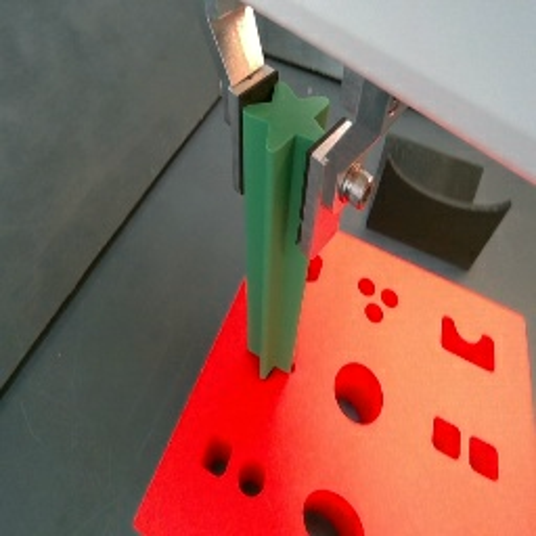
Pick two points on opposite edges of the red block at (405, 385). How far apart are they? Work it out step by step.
Physical size: about 24.9 cm
Opposite edges: (195, 385), (528, 385)
Size in the image = 528 - 195 = 333 px
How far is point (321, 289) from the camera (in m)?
0.277
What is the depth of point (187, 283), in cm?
33.1
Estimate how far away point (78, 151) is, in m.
0.329
